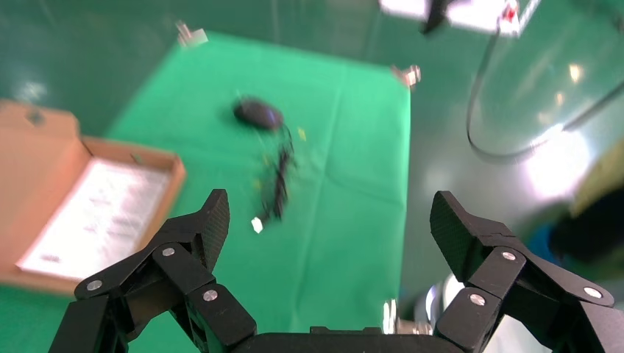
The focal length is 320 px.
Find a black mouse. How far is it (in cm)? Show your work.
Pixel: (254, 112)
Edges: (235, 105), (283, 122)
Apparent span = √((283 − 235)² + (122 − 105)²) = 51 px
Actual span ≈ 9.9 cm
Distance from the camera = focal length × actual span ÷ apparent span = 320 × 9.9 ÷ 51 = 62.1 cm
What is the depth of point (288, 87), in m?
0.721
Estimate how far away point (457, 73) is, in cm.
81.7
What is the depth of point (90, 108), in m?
0.636
